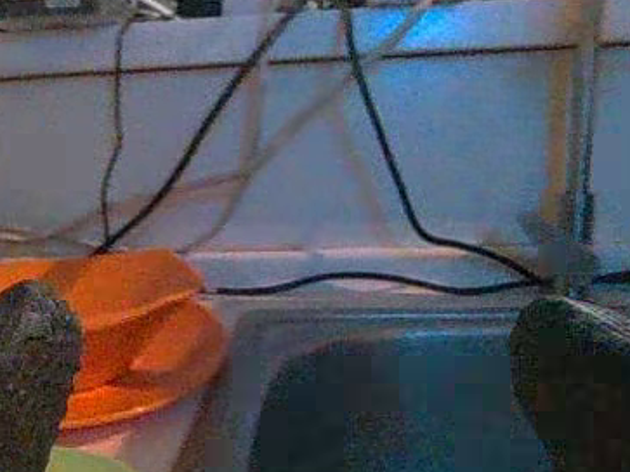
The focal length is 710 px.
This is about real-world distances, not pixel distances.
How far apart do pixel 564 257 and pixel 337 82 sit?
0.216 metres

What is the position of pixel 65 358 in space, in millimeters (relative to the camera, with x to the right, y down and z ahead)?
(-35, 17, 93)

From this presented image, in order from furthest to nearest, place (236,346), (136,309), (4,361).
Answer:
(236,346)
(136,309)
(4,361)

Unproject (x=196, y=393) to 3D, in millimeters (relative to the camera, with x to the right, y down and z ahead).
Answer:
(-72, 95, 412)

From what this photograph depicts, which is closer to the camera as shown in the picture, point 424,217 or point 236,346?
point 236,346

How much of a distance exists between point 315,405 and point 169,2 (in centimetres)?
37.1

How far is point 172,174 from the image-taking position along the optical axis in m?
0.526

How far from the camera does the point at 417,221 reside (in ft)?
1.748

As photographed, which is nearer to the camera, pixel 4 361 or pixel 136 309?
pixel 4 361

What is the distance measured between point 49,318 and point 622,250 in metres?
0.583

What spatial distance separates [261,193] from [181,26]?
14.8 centimetres

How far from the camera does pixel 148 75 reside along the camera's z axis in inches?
22.34

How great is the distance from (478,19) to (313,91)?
0.435 ft

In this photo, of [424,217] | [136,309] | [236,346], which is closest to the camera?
[136,309]

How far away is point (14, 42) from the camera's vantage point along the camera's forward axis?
56.0 centimetres

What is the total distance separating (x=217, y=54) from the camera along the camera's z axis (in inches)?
21.93

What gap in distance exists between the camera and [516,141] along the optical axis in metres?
0.574

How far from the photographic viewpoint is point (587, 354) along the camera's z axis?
87mm

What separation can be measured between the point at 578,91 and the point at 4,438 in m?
0.522

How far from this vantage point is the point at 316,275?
0.604 metres

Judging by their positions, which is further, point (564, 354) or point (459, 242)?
point (459, 242)

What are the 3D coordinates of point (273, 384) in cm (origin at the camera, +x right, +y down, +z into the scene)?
(-2.8, 9.5, 44.3)

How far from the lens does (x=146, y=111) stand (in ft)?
1.879
